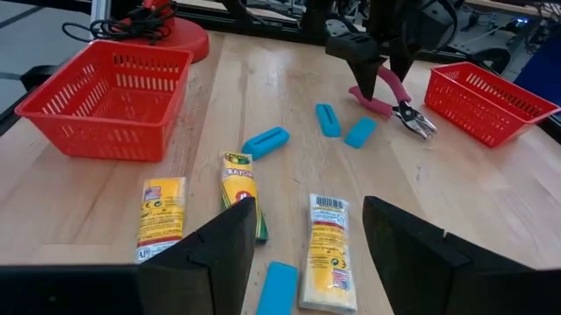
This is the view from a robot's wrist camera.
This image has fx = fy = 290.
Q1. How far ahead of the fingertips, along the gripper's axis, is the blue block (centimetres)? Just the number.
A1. 5.8

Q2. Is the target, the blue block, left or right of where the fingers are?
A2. left

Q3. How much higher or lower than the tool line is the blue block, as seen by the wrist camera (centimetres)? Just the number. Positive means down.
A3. +9.9

